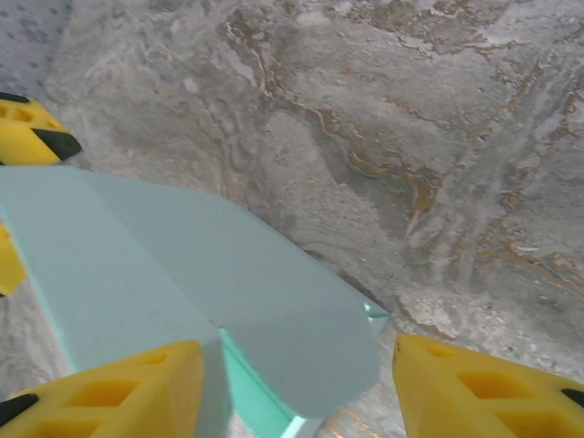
Relative to the camera, the point at (373, 225) sits at a depth of 24.4 cm.
In camera coordinates, the point at (444, 329) has a depth of 20.5 cm.
From the camera's viewpoint, the farther of the point at (409, 61) and the point at (461, 276) is the point at (409, 61).
The scene depth at the point at (451, 46) is 24.4 cm.
The depth of the point at (358, 228) is 24.9 cm.
